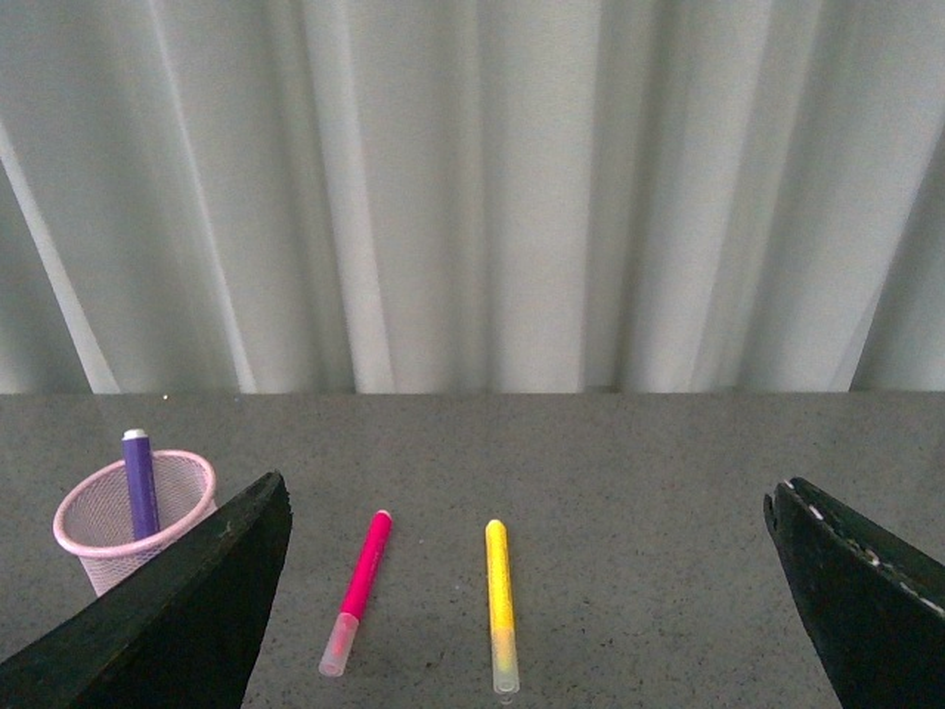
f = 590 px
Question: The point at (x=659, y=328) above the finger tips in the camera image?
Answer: Yep.

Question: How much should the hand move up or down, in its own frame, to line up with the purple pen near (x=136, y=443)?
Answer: 16.4 centimetres down.

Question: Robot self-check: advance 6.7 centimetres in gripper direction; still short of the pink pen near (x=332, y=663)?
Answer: Yep.

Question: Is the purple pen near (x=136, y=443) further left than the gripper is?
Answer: Yep.

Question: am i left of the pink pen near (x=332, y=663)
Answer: Nope.

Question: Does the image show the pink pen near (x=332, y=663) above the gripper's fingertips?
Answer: Nope.

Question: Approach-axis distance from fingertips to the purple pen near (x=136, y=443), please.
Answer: Approx. 22.2 centimetres.

